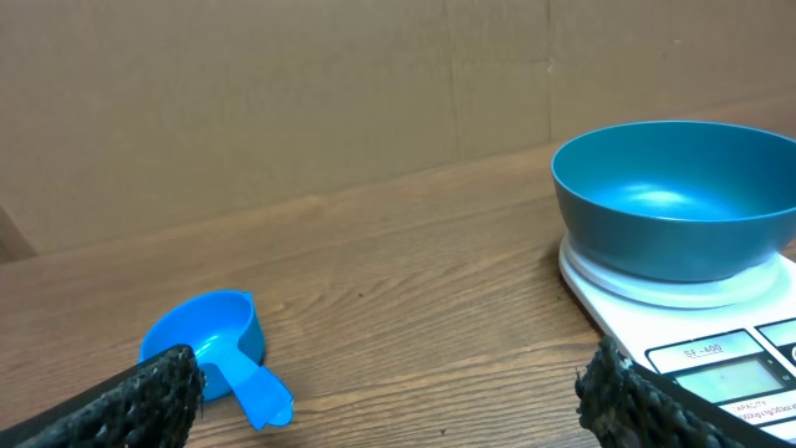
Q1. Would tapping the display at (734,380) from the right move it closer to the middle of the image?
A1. yes

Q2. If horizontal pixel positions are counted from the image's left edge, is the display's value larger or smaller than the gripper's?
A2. larger

